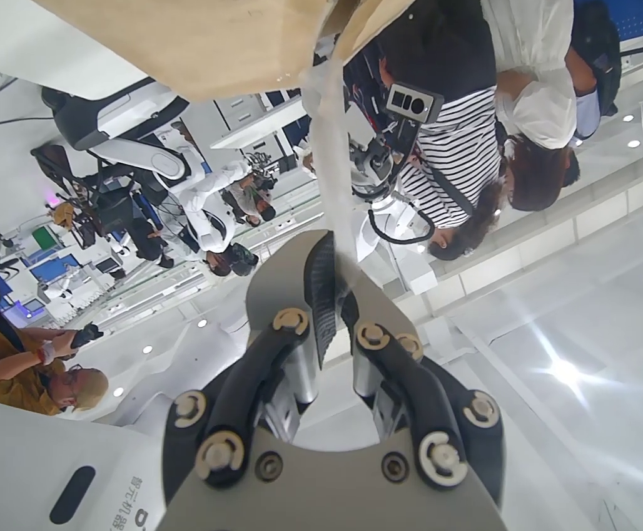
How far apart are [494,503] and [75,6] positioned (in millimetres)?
183

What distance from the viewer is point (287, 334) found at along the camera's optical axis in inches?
3.50

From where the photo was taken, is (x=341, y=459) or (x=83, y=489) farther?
(x=83, y=489)

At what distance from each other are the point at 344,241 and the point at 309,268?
2.2cm

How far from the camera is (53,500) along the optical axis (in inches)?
12.34

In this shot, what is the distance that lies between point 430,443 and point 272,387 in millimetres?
40

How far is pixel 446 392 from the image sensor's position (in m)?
0.08

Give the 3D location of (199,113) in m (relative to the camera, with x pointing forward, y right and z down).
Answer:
(2.768, -1.147, -1.435)

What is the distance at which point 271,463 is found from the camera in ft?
0.21

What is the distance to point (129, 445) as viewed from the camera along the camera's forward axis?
0.42m

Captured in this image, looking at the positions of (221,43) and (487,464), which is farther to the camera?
(221,43)

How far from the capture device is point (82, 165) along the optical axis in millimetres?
2329

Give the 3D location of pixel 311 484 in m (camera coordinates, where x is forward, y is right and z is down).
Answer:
(0.058, -0.002, 0.043)

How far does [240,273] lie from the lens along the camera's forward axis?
209.4 centimetres

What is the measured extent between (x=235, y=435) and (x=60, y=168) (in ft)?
9.80

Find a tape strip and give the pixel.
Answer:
(326, 163)

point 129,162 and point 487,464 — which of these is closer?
point 487,464

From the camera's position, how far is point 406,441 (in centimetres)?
6.5
